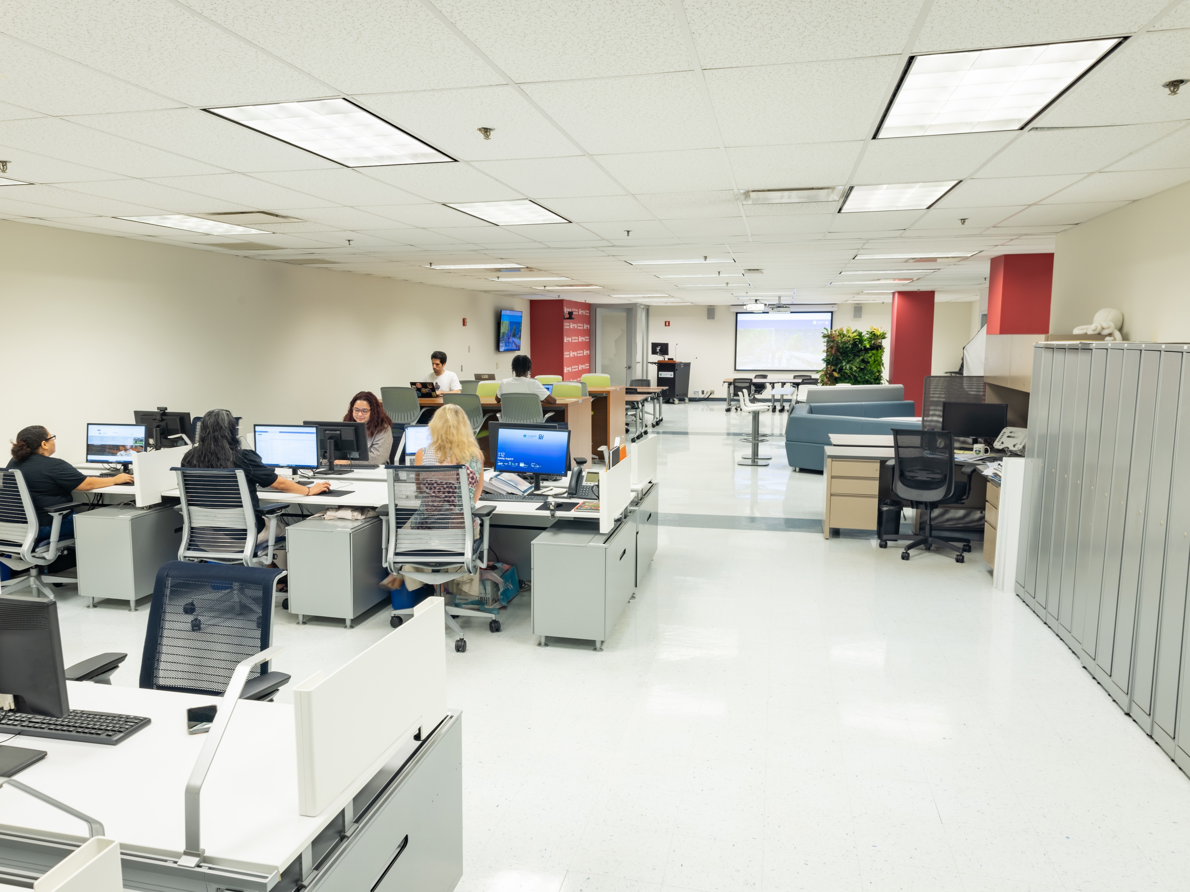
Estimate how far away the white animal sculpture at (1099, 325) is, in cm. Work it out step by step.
Opposite edges: (1072, 330), (1123, 338)
Real size ≈ 33.8 cm
Size in pixels = √((1123 − 1072)² + (338 − 330)²) = 52 px
Focal length ≈ 780 px
Distance = focal length × real size ÷ size in pixels = 780 × 33.8 ÷ 52 = 507.0 cm
